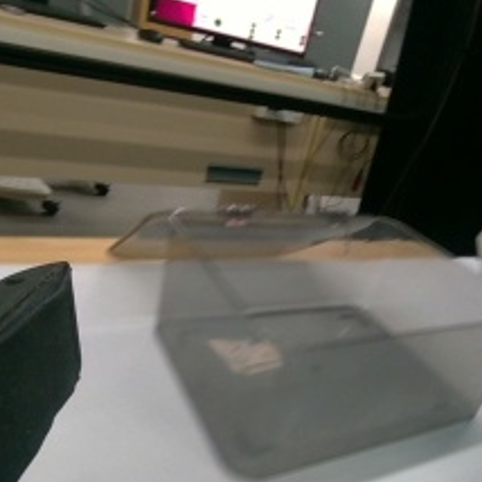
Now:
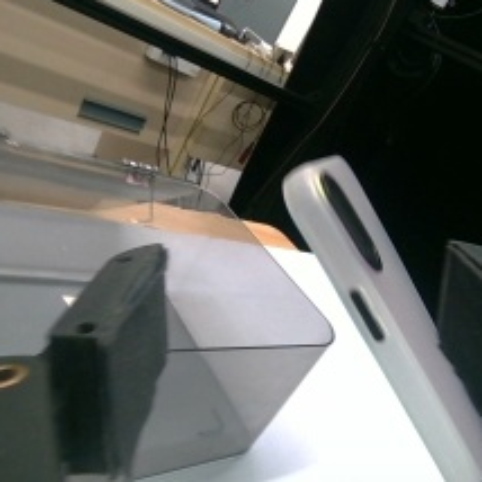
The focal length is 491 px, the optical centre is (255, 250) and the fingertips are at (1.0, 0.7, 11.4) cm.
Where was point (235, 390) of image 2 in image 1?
[446, 371]
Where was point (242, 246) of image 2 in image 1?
[426, 259]
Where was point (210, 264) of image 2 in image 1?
[398, 281]
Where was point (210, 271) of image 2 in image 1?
[399, 286]
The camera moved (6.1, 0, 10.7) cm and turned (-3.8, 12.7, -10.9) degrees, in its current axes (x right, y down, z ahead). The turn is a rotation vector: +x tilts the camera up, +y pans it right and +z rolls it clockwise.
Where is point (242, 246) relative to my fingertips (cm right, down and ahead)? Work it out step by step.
Same point in image 1: (426, 259)
Lens distortion: small
Corrected for the turn = (426, 259) rotated by (3.8, -12.7, 10.9) degrees = (310, 247)
Shift in x = 310 - 242 = 68 px
Pixels from centre = 310 - 255 = 55 px
Depth = (focal length * move right - pixels from centre * move ahead) / shift = (491 * 6.1 - 55 * 10.7) / 68 = (2995.1 - 588.5) / 68 = 2406.6 / 68 = 35.4 cm
Right of the camera = (x - centre x) * depth / focal length = (242 - 255) * 35.4 / 491 = -0.9 cm
Down from the camera = (y - centre y) * depth / focal length = (246 - 250) * 35.4 / 491 = -0.3 cm
From the fingertips = (right, down, depth) - fingertips = (-0.9, -0.3, 35.4) - (1.0, 0.7, 11.4) = (-1.9, -1.0, 24.0) cm
If I closed now, would that point be between the fingertips? no
